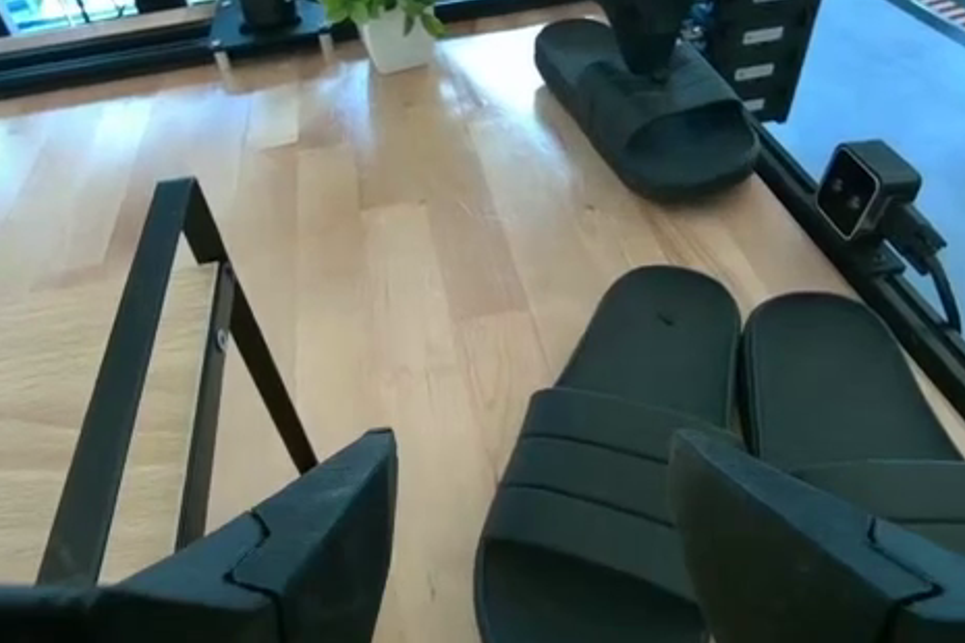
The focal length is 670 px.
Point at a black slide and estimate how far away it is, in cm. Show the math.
Pixel: (671, 133)
Edges: (594, 142), (702, 58)
Apparent size = sqrt((702 - 594)**2 + (142 - 58)**2) = 137 px
Actual size ~ 10.2 cm
Depth = focal length * actual size / apparent size = 670 * 10.2 / 137 = 49.9 cm
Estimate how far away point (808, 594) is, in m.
0.068
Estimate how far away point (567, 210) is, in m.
0.480
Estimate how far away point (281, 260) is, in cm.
46.6
